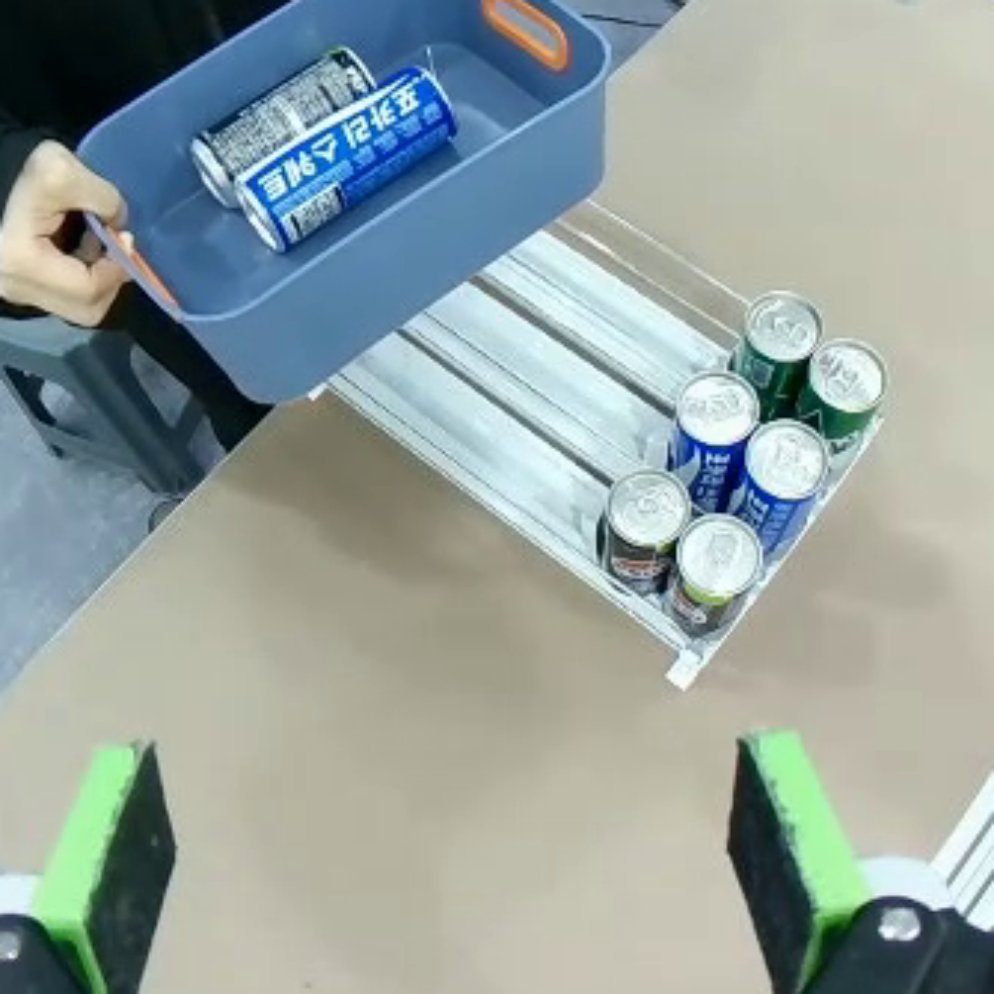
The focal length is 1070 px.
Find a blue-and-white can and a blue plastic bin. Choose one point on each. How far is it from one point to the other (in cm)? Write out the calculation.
Blue-and-white can: at (333, 167), depth ~ 59.8 cm
Blue plastic bin: at (517, 63), depth ~ 65.6 cm
Gap in the image plane ~ 13.8 cm
Depth gap = 65.6 - 59.8 = 5.8 cm
Distance = sqrt(gap in the image plane**2 + depth gap**2) = sqrt(13.8**2 + 5.8**2) = 15.0 cm
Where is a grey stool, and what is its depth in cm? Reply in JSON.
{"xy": [129, 434], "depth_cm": 162.8}
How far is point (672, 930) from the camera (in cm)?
64.5
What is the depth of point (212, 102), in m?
0.622
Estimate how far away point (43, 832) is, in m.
0.716
